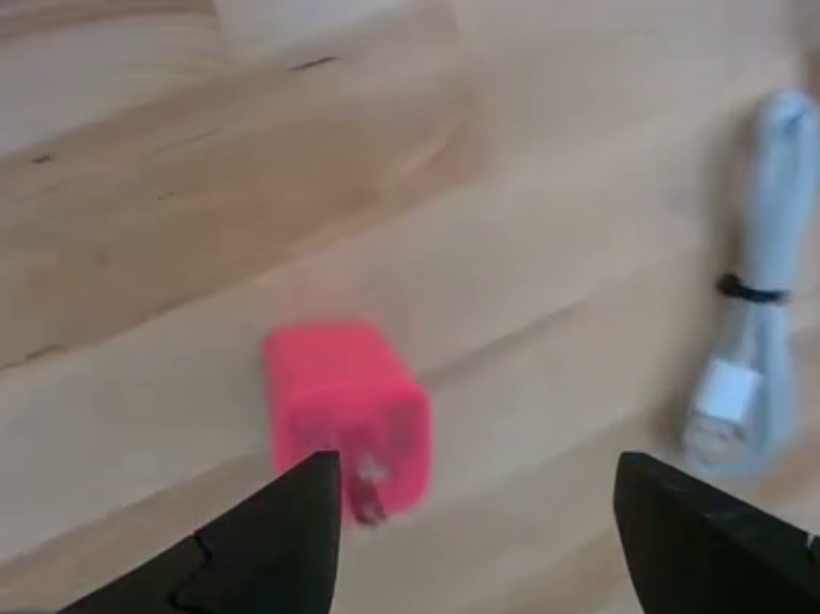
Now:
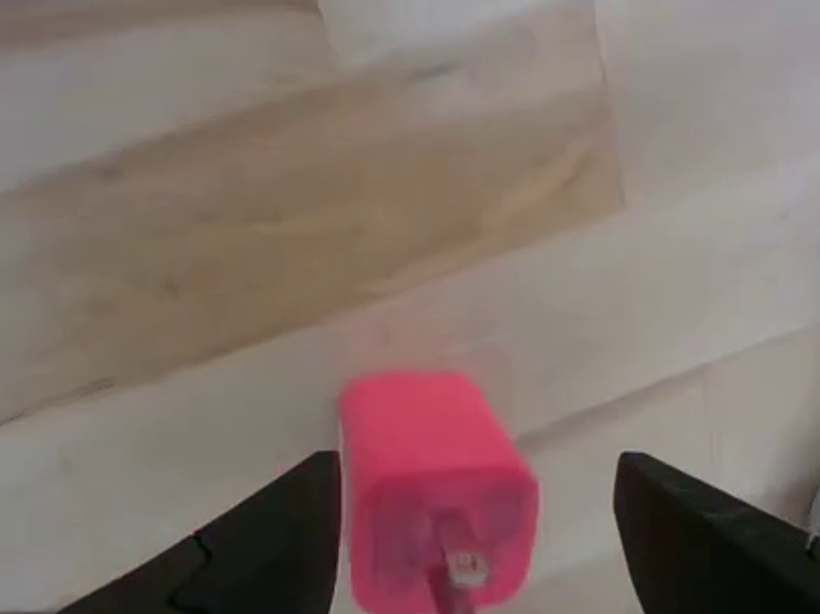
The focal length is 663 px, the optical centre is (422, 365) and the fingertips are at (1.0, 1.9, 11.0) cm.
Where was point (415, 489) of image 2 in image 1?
[325, 410]
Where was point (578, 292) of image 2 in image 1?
[461, 246]
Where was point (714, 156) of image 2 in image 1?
[565, 126]
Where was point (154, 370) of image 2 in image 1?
[96, 332]
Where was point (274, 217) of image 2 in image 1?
[191, 193]
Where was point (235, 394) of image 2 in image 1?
[170, 350]
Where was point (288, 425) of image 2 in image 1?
[220, 375]
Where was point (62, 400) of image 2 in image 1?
[14, 364]
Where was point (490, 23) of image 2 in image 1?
[365, 20]
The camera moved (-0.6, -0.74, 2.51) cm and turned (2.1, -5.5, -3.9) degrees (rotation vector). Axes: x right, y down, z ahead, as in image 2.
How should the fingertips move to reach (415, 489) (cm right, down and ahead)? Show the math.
In image 1: (325, 410)
Lens distortion: small
Without the rotation = (325, 410) rotated by (-2.1, 5.5, 3.9) degrees = (385, 429)
Parallax in y = 429 − 489 = -60 px
Pixels from centre = 429 − 365 = 64 px
Depth = (focal length × move down − pixels from centre × move ahead) / parallax = (663 × (-0.74) − 64 × 2.51) / (-60) = (-490.62 − 160.64) / (-60) = -651.26 / (-60) = 10.9 cm
Right of the camera = (x − centre x) × depth / focal length = (415 − 422) × 10.9 / 663 = -0.1 cm
Down from the camera = (y − centre y) × depth / focal length = (489 − 365) × 10.9 / 663 = 2.0 cm
From the fingertips = (right, down, depth) − fingertips = (-0.1, 2.0, 10.9) − (1.0, 1.9, 11.0) = (-1.1, 0.1, -0.1) cm
Between the fingers? yes
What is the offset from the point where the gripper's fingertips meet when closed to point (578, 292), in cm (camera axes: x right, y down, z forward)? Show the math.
In image 1: (461, 246)
Lens distortion: small
Without the rotation = (461, 246) rotated by (-2.1, 5.5, 3.9) degrees = (532, 275)
Parallax in x = 532 − 578 = -46 px
Pixels from centre = 532 − 422 = 110 px
Depth = (focal length × move right − pixels from centre × move ahead) / parallax = (663 × (-0.6) − 110 × 2.51) / (-46) = (-397.8 − 276.1) / (-46) = -673.9 / (-46) = 14.7 cm
Right of the camera = (x − centre x) × depth / focal length = (578 − 422) × 14.7 / 663 = 3.5 cm
Down from the camera = (y − centre y) × depth / focal length = (292 − 365) × 14.7 / 663 = -1.6 cm
From the fingertips = (right, down, depth) − fingertips = (3.5, -1.6, 14.7) − (1.0, 1.9, 11.0) = (2.5, -3.5, 3.7) cm
Between the fingers? no
